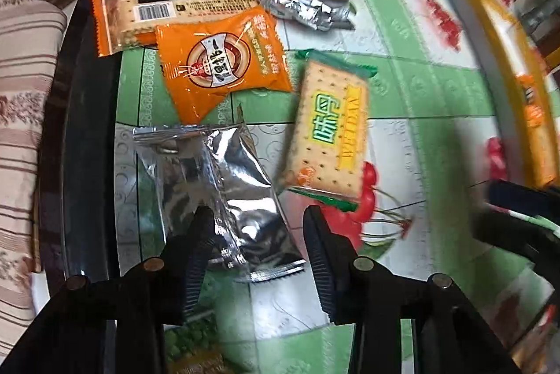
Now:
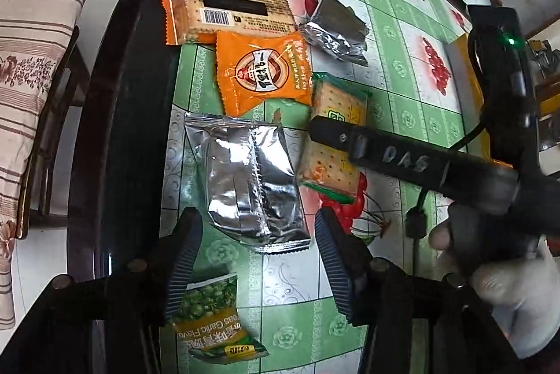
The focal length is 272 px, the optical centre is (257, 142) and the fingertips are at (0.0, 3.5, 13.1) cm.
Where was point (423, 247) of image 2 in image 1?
[456, 240]
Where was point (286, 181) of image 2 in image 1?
[259, 194]
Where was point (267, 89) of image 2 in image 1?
[225, 81]
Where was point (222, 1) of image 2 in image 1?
out of view
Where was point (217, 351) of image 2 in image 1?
out of view
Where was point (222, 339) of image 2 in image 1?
out of view
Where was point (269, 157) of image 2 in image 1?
[232, 168]
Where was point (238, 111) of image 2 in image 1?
[196, 115]
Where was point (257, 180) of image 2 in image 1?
[221, 198]
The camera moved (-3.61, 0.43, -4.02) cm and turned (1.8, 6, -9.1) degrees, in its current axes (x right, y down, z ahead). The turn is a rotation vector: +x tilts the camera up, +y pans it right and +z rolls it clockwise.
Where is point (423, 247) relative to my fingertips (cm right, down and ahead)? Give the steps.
In image 1: (456, 240)
Lens distortion: too large to triangulate
Depth by eye ≈ 22.4 cm
Right of the camera ≈ 16.8 cm
Down from the camera ≈ 10.6 cm
From the fingertips = (right, down, depth) − fingertips = (16.8, 10.6, 22.4) − (0.0, 3.5, 13.1) = (16.8, 7.1, 9.3) cm
If I closed now, would that point be between the fingertips? no
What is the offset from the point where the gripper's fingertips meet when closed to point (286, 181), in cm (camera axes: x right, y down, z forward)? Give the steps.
In image 1: (259, 194)
Lens distortion: small
With the camera's turn undone = (259, 194) rotated by (-1.8, -6, 9.1) degrees = (221, 201)
Shift in x = 221 − 286 = -65 px
Pixels from centre = 221 − 257 = -36 px
Depth = (focal length × move right − pixels from centre × move ahead) ÷ shift = (272 × (-3.61) − (-36) × (-4.02)) ÷ (-65) = (-981.92 − 144.72) ÷ (-65) = -1126.64 ÷ (-65) = 17.3 cm
Right of the camera = (x − centre x) × depth ÷ focal length = (286 − 257) × 17.3 ÷ 272 = 1.8 cm
Down from the camera = (y − centre y) × depth ÷ focal length = (181 − 142) × 17.3 ÷ 272 = 2.5 cm
From the fingertips = (right, down, depth) − fingertips = (1.8, 2.5, 17.3) − (0.0, 3.5, 13.1) = (1.8, -1.0, 4.2) cm
If I closed now, would that point be between the fingertips? no
